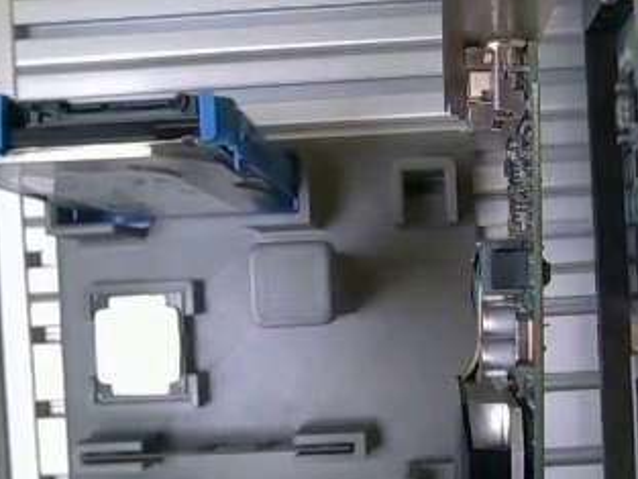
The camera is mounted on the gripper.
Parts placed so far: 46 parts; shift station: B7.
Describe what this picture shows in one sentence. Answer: A grey fixture tray on ribbed metal rails holds a square silver-topped chip and a drive-like part with blue ends, with a green circuit board seen edge-on at the right.
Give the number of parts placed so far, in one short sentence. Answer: 46 parts have been placed so far.
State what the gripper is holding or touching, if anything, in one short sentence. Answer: It isn't clear whether the gripper is holding anything, though a circuit board stands edge-on at the right.
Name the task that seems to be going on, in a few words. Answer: Handling computer parts, possibly for assembly.
I want to know how far the gpu at pixel (x=504, y=312) is from the camera. Use cm. Leave out the unit. Answer: 15.5
How far apart, point to point, are the surface at (x=594, y=318) and the gpu at pixel (x=504, y=312)? Use cm. Leave out the unit. Answer: 26.7
